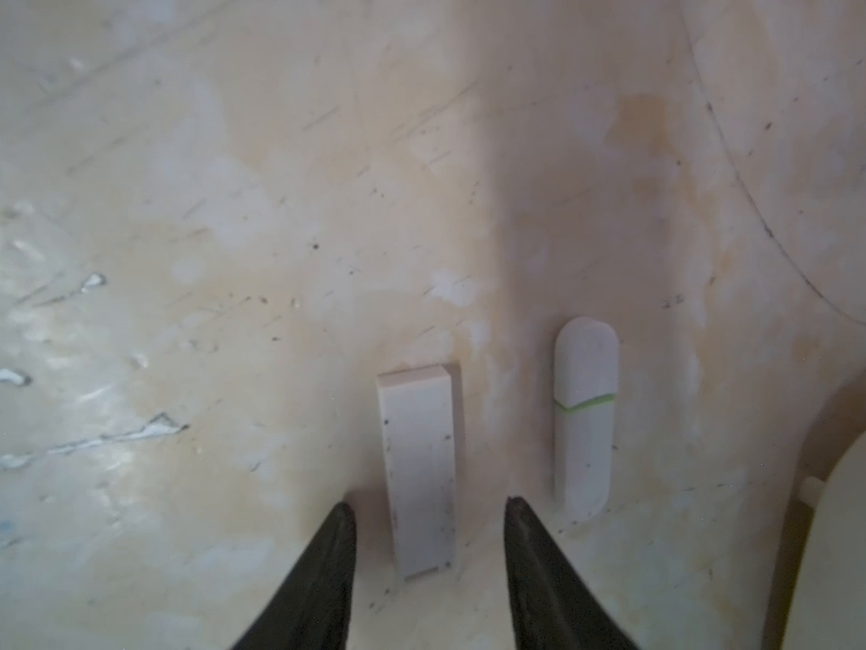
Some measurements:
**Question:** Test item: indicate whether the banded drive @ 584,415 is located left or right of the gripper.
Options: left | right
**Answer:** right

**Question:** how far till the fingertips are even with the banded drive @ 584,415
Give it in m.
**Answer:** 0.019m

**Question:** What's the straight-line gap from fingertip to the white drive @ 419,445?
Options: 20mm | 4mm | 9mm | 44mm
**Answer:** 20mm

